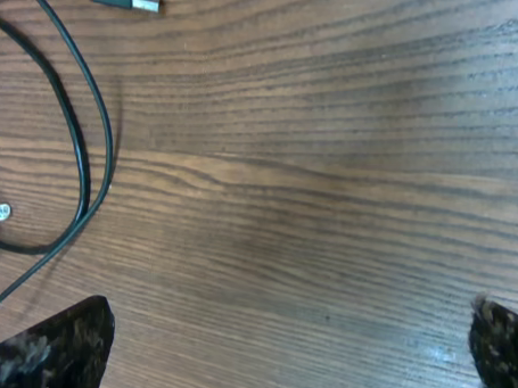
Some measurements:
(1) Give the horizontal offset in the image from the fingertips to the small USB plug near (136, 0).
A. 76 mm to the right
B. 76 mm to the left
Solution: B
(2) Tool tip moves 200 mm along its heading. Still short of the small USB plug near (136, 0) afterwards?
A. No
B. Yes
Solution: A
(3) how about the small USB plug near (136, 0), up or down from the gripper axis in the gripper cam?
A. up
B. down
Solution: A
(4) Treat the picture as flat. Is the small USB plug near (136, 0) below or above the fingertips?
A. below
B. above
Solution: B
